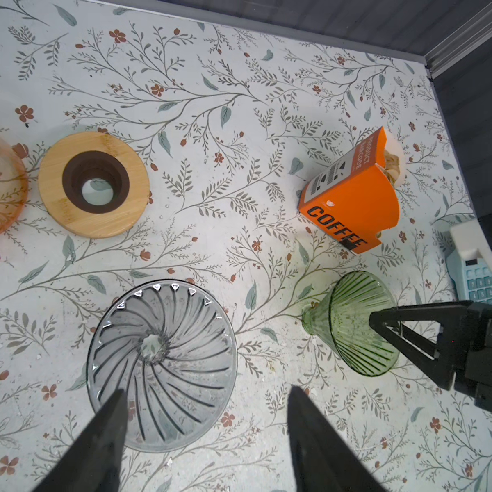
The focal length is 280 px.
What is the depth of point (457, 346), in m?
0.23
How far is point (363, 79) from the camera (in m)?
0.48
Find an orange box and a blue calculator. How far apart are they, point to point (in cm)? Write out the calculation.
Orange box: at (349, 202), depth: about 32.4 cm
Blue calculator: at (478, 288), depth: about 44.1 cm
Offset across the image: about 28.9 cm
Depth offset = 44.1 - 32.4 = 11.7 cm
Distance = sqrt(offset across the image^2 + depth offset^2) = sqrt(28.9^2 + 11.7^2) = 31.2 cm
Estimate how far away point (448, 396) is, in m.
0.40
